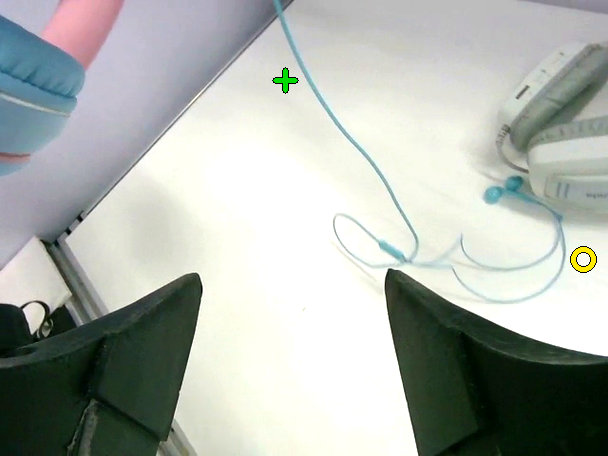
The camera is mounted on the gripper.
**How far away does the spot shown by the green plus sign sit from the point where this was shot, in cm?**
60.4

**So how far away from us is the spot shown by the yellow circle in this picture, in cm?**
34.2

